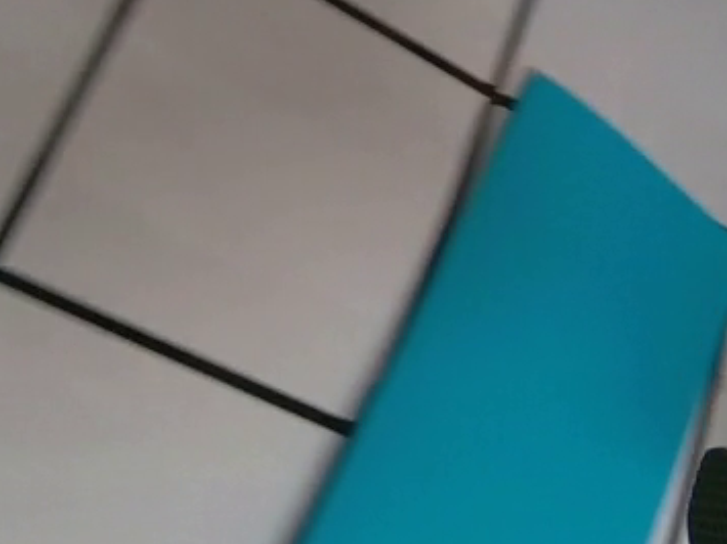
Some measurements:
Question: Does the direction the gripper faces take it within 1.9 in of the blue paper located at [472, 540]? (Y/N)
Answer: N

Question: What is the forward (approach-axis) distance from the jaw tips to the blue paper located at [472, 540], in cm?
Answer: Estimated 7.6 cm.

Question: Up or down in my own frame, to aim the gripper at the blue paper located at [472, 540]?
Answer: Shift down.

